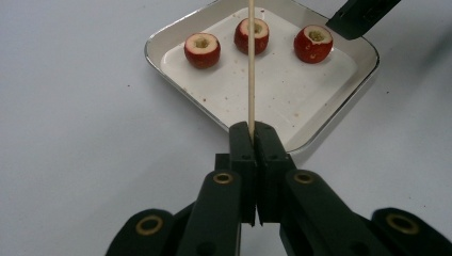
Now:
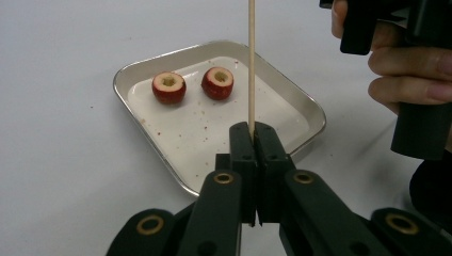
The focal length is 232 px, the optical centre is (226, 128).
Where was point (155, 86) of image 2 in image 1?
[189, 51]
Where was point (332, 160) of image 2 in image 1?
[389, 98]
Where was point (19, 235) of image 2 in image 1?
[104, 215]
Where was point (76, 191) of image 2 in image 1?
[140, 169]
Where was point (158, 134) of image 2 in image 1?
[204, 101]
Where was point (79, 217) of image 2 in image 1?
[151, 192]
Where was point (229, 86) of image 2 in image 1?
[266, 37]
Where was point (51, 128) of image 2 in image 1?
[98, 112]
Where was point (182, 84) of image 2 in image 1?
[217, 44]
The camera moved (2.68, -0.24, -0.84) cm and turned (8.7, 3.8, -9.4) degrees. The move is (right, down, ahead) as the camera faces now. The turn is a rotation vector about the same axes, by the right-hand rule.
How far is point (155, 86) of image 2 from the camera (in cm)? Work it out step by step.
Match in image 1: (189, 51)
Lens distortion: small
Without the rotation = (189, 51) rotated by (-8.7, -3.8, 9.4) degrees = (185, 82)
Shift in x = 185 - 155 = 30 px
Pixels from centre = 185 - 226 = -41 px
Depth = (focal length * move right - pixels from centre * move ahead) / shift = (232 * 2.68 - (-41) * (-0.84)) / 30 = (621.76 - 34.44) / 30 = 587.32 / 30 = 19.6 cm
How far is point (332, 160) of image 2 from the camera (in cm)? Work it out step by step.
Match in image 1: (389, 98)
Lens distortion: small
Without the rotation = (389, 98) rotated by (-8.7, -3.8, 9.4) degrees = (367, 158)
Shift in x = 367 - 332 = 35 px
Pixels from centre = 367 - 226 = 141 px
Depth = (focal length * move right - pixels from centre * move ahead) / shift = (232 * 2.68 - 141 * (-0.84)) / 35 = (621.76 - (-118.44)) / 35 = 740.2 / 35 = 21.1 cm
